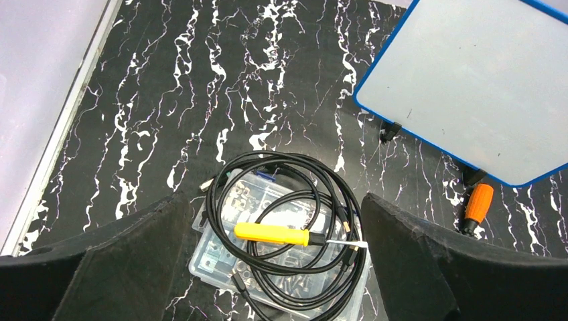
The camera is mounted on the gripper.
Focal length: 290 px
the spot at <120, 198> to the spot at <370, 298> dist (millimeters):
349
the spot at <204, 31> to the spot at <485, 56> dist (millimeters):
401
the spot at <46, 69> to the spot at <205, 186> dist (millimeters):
269
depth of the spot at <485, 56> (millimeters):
334
